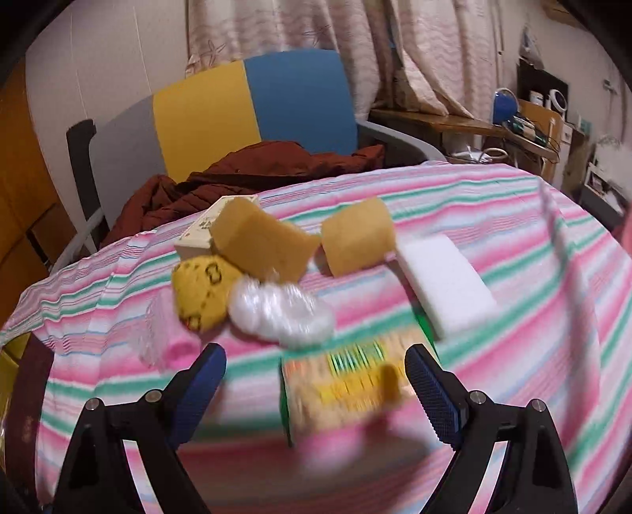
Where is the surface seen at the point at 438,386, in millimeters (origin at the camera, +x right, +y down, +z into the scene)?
(46, 40, 74)

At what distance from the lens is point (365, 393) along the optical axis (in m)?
0.12

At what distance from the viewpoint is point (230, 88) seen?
0.63 m

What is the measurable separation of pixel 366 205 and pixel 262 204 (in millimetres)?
179

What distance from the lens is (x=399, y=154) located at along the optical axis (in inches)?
24.71

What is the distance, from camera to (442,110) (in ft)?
2.62

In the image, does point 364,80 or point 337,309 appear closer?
point 337,309

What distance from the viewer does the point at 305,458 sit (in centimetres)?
11.2

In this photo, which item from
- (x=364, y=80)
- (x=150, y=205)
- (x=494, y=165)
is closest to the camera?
(x=494, y=165)

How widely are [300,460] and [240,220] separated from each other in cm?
15.7

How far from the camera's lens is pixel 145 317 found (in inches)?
8.12

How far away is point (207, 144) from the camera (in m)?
0.71

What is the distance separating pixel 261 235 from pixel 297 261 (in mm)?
34

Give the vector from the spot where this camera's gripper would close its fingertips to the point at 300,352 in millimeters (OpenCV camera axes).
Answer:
(-11, 17, 38)

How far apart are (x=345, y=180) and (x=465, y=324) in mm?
289

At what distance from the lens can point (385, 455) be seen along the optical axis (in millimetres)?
107

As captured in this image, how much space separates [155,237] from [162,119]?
2.169 feet

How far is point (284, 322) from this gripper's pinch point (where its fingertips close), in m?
0.04

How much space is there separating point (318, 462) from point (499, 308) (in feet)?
0.60

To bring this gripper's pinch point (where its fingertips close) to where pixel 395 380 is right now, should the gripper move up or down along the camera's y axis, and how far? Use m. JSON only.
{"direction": "down", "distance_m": 0.023}

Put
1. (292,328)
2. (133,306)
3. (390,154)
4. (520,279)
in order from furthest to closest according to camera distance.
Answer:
(390,154), (133,306), (520,279), (292,328)

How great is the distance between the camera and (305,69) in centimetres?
65.6

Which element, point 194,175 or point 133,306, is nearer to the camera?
point 133,306

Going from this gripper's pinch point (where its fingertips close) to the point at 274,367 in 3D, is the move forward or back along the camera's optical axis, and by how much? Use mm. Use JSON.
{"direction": "forward", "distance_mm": 32}

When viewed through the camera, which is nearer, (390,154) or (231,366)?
(231,366)

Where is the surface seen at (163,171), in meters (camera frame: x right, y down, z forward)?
(-0.562, -0.392, 0.720)

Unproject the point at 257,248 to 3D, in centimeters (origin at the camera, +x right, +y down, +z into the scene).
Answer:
(-3.8, -1.9, 15.9)
